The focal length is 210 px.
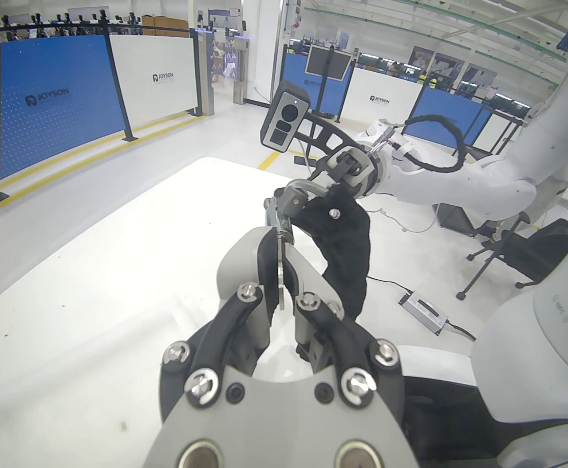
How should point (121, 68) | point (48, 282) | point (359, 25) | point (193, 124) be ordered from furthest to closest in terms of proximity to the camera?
point (359, 25)
point (193, 124)
point (121, 68)
point (48, 282)

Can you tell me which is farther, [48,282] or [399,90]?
[399,90]

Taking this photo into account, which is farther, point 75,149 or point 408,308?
point 75,149

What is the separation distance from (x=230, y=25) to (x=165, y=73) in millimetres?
1619

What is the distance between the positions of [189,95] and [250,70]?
4.319 ft

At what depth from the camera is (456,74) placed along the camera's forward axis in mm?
3221

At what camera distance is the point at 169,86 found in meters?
2.677

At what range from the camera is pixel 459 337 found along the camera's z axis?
107.6 cm

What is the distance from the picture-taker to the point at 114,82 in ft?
6.810

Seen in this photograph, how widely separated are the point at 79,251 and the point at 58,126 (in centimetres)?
244.9

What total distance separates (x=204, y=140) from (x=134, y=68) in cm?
103.8

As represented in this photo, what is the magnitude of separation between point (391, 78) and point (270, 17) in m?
2.079

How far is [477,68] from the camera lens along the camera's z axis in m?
3.164

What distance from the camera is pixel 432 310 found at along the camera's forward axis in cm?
113.5

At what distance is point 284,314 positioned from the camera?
0.368 meters

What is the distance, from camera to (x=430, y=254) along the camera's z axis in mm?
1552

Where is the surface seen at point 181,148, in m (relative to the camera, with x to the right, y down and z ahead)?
(-1.147, -1.102, 2.438)

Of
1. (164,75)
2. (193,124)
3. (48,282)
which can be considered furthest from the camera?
(193,124)

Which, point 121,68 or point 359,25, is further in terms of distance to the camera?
point 359,25

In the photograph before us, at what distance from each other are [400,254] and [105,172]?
2684mm

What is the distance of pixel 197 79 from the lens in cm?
295.2

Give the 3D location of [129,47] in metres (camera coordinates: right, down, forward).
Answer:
(-1.606, -2.091, 2.076)

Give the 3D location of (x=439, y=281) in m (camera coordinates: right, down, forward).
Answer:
(1.059, 0.258, 1.367)
